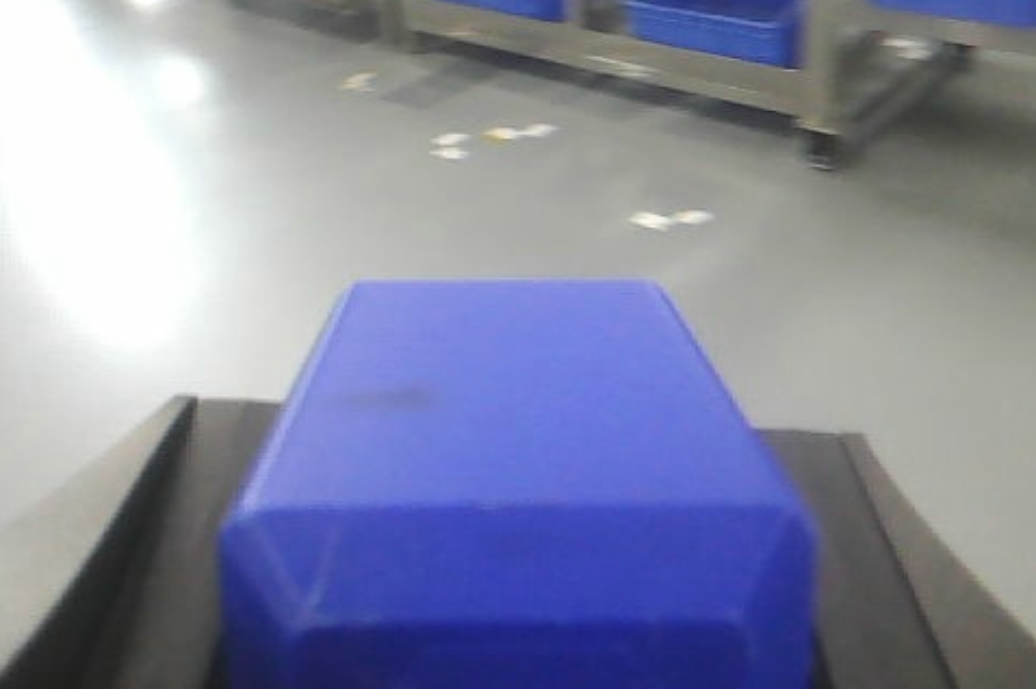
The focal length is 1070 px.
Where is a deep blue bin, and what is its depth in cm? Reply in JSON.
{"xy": [519, 547], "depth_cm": 7.7}
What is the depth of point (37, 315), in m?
2.116
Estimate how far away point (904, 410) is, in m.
1.624
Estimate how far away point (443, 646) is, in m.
0.072
